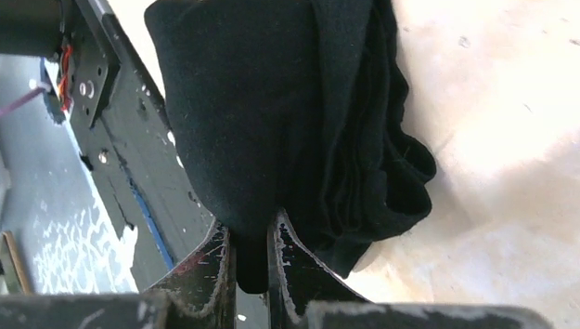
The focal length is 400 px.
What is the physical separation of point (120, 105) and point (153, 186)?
0.07 metres

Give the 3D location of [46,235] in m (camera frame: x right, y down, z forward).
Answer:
(-0.277, 0.081, 0.440)

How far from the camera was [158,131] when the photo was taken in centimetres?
25.4

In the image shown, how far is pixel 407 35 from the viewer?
0.14 m

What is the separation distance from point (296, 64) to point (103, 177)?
228mm

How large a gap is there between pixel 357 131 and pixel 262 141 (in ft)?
0.12

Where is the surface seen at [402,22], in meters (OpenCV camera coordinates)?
(0.038, -0.048, 0.138)

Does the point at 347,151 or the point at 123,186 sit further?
the point at 123,186

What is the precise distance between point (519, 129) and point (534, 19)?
30mm

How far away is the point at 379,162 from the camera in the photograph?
0.450 feet

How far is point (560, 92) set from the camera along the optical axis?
110mm

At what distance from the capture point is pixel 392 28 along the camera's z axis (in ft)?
0.46

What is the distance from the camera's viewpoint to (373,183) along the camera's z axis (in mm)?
138

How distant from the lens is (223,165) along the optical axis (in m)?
0.13

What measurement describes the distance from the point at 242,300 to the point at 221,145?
0.200ft

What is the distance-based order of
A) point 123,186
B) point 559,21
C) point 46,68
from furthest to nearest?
point 46,68, point 123,186, point 559,21

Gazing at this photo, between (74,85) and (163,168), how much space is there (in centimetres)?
14.1

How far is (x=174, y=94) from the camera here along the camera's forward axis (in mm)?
134

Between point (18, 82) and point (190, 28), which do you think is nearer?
point (190, 28)

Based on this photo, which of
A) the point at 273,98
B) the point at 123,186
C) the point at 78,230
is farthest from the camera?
the point at 78,230

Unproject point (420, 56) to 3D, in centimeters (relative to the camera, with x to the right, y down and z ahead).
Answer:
(4.3, -3.6, 13.5)

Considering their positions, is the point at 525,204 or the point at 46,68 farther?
the point at 46,68

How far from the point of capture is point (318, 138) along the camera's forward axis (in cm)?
14.4
